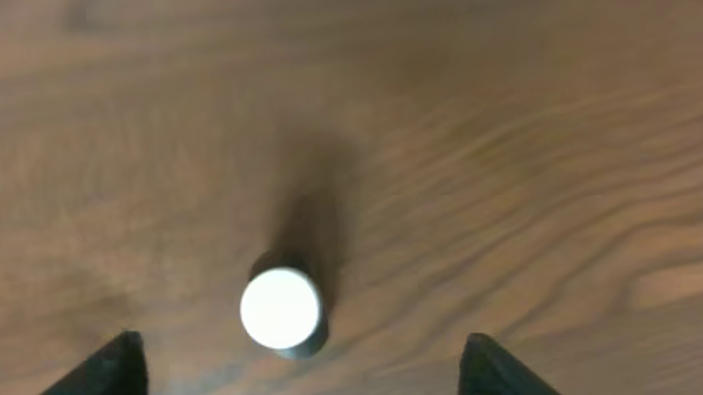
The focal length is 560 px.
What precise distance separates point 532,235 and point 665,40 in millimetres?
147

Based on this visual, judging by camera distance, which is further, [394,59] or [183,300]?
[394,59]

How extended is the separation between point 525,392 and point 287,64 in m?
0.294

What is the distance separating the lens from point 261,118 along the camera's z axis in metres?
0.337

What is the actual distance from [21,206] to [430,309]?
0.252 m

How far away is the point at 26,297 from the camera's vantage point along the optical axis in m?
0.317

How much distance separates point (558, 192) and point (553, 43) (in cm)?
9.2

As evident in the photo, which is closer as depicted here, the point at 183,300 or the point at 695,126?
the point at 183,300

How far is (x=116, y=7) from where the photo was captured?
34.4 cm

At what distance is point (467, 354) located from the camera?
0.316 feet

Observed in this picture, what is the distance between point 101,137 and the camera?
1.089 feet

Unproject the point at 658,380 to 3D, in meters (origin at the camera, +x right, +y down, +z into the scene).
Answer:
(0.166, 0.099, 0.323)

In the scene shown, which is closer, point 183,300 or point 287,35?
point 183,300

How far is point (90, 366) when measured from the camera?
76 millimetres

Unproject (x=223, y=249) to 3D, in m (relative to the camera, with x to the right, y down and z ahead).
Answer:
(-0.075, 0.030, 0.325)

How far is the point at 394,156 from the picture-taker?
33.6 centimetres

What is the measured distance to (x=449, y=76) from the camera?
1.129 ft

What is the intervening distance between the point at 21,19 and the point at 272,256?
0.225 m

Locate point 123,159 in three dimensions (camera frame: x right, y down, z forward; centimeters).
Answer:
(-13.9, -2.3, 33.0)

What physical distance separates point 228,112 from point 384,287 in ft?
0.457

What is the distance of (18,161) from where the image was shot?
328 millimetres
